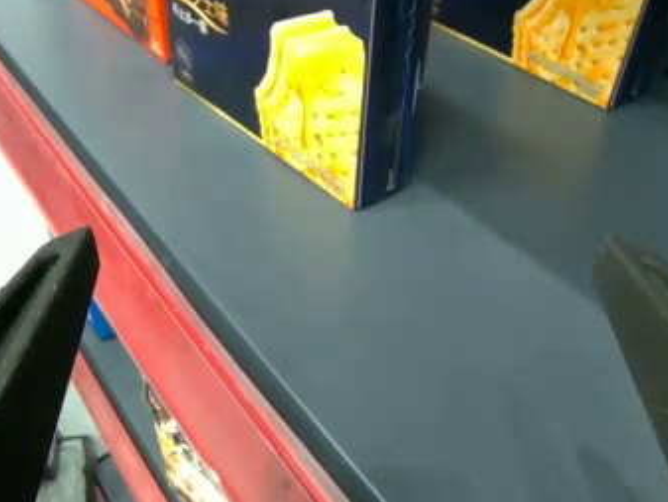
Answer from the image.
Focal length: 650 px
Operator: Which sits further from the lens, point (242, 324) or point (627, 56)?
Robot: point (627, 56)
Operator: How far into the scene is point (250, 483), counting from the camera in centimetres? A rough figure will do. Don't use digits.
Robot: twenty-six centimetres
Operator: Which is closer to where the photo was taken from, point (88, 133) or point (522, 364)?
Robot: point (522, 364)
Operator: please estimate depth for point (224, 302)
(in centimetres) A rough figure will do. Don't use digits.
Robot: twenty-eight centimetres
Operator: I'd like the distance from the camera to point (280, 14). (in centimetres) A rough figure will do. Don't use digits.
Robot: thirty-two centimetres
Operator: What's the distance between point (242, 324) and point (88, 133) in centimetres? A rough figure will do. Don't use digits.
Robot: seventeen centimetres
